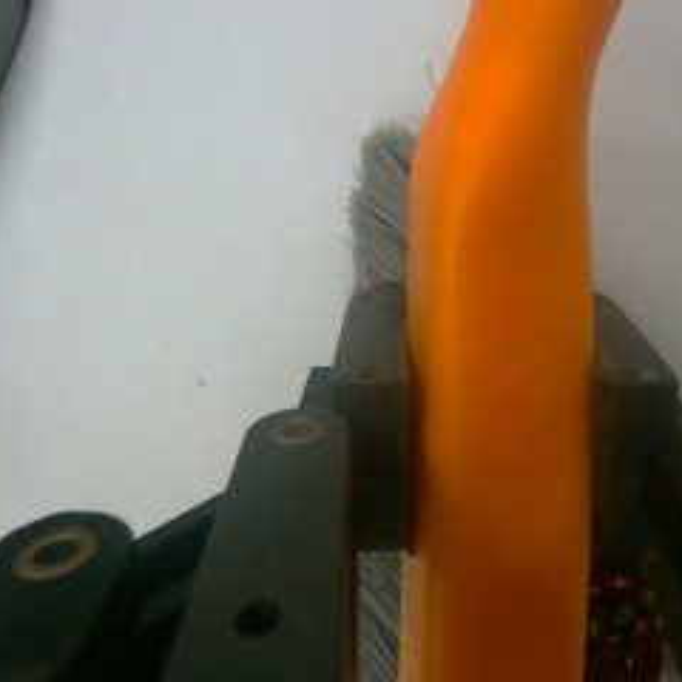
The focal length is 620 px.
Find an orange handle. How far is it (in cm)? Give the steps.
Pixel: (507, 353)
Opposite edges: (410, 335), (592, 345)
Span in the image = √((592 − 410)² + (345 − 335)²) = 182 px
Real span ≈ 2.3 cm
Depth = focal length × real span ÷ span in the image = 620 × 2.3 ÷ 182 = 7.8 cm
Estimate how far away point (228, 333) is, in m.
0.159
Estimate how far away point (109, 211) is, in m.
0.184
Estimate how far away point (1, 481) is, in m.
0.203
